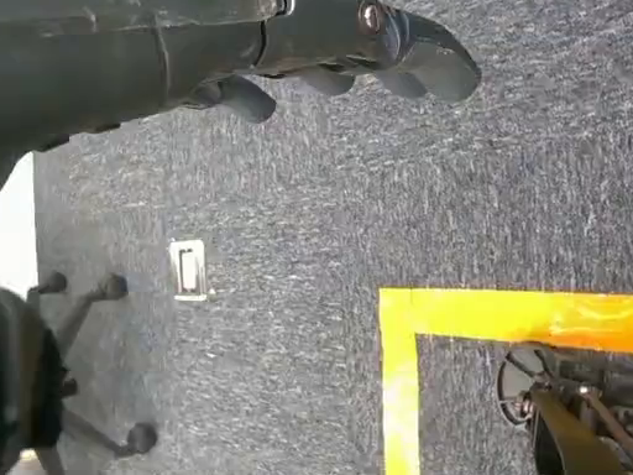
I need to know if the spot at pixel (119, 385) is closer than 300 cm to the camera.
yes
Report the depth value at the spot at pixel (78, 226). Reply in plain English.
About 129.6 cm.
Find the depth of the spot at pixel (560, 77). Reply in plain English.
About 52.5 cm from the camera.
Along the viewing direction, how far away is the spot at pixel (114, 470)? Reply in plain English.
Looks like 123.1 cm.
